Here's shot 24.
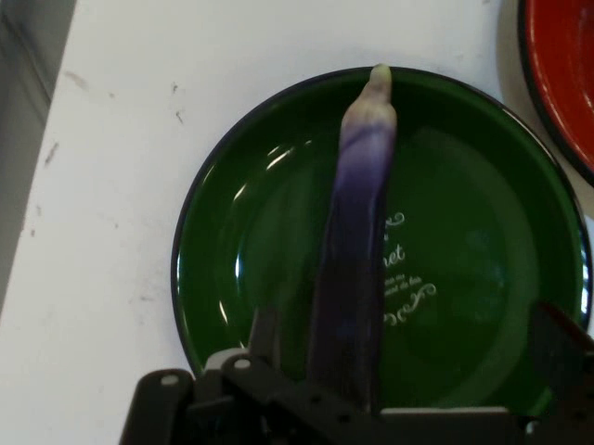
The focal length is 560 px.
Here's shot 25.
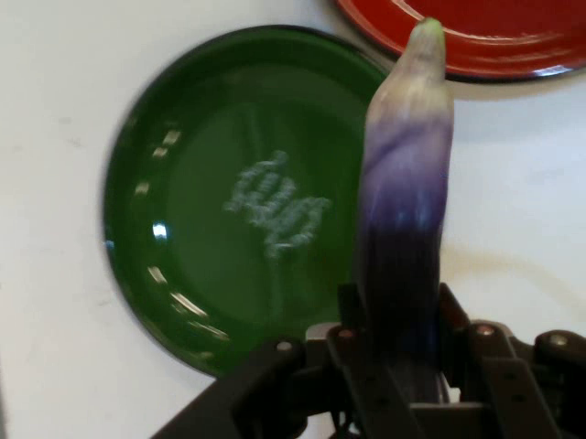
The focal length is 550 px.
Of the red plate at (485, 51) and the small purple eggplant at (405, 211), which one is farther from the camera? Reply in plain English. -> the red plate
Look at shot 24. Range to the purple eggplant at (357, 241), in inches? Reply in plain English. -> Close to 11.6 in.
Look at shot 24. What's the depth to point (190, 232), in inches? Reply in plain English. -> 13.0 in or so.
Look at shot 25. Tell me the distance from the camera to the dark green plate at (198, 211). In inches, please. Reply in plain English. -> The dark green plate at (198, 211) sits about 15.2 in away.
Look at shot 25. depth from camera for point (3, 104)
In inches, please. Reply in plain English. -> It's 17.0 in away.
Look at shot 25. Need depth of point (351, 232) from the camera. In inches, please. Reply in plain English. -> 14.0 in from the camera.
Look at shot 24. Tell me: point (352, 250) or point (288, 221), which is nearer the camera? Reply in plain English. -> Pretty sure it's point (352, 250).
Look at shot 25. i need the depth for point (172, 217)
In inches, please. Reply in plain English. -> Maybe 15.3 in.
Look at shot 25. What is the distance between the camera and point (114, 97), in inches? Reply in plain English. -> 16.0 in or so.
